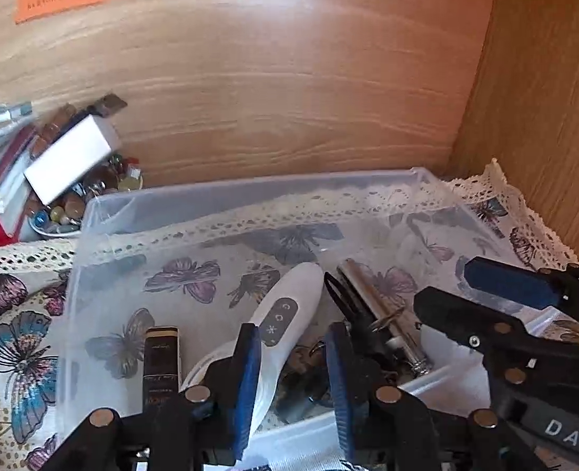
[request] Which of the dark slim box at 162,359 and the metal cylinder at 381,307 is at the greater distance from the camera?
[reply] Probably the metal cylinder.
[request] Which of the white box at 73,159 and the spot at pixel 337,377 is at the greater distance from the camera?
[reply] Probably the white box at 73,159.
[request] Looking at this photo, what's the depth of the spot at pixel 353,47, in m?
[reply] I'd estimate 0.289 m.
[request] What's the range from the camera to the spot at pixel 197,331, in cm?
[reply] Maybe 19.6 cm.
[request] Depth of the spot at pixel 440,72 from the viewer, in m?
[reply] Around 0.334 m.
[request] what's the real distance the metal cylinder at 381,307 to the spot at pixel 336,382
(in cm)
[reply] Close to 13.7 cm.
